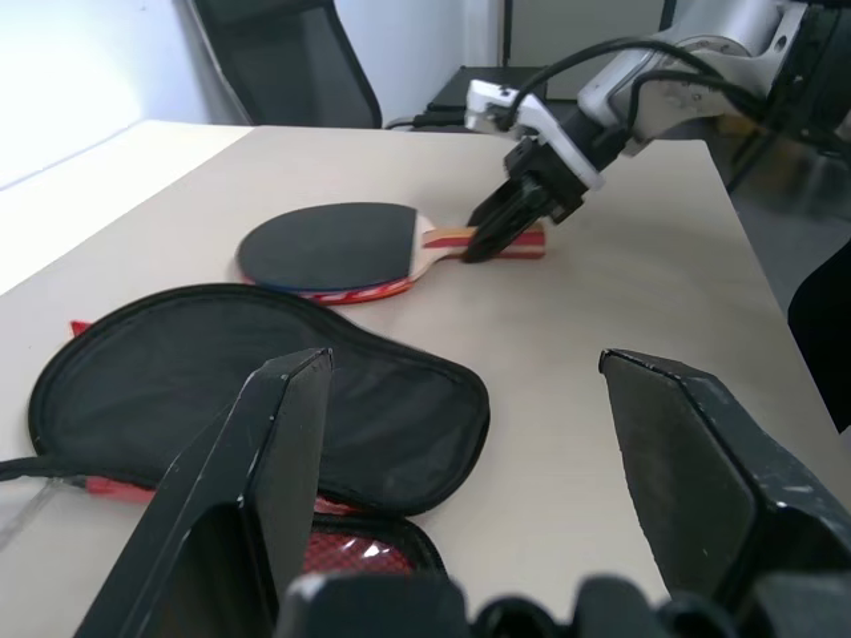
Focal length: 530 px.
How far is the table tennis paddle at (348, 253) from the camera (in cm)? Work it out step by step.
Actual span ≈ 18.8 cm
Edges: (237, 253), (462, 253)
Span in pixels = 462 - 237 = 225 px
Depth = focal length × actual span / span in pixels = 530 × 18.8 / 225 = 44.3 cm
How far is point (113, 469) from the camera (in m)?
0.235
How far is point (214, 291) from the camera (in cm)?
37.4
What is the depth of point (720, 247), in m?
0.428
